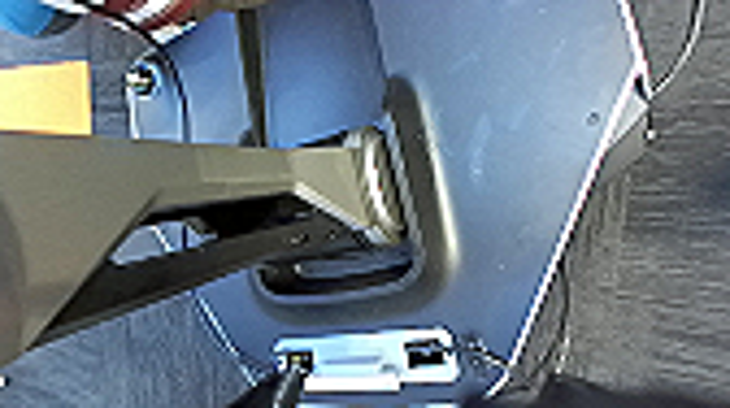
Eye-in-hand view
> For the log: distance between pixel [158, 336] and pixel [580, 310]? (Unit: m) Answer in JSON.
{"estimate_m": 1.051}
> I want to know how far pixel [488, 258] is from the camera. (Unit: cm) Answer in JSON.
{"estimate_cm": 38.1}
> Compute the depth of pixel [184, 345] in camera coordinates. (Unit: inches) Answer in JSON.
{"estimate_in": 40.8}
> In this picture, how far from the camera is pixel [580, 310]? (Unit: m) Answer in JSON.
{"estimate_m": 0.658}
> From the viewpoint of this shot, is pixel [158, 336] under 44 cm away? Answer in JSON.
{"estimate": false}
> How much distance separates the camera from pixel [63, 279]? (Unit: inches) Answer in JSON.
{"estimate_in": 5.2}
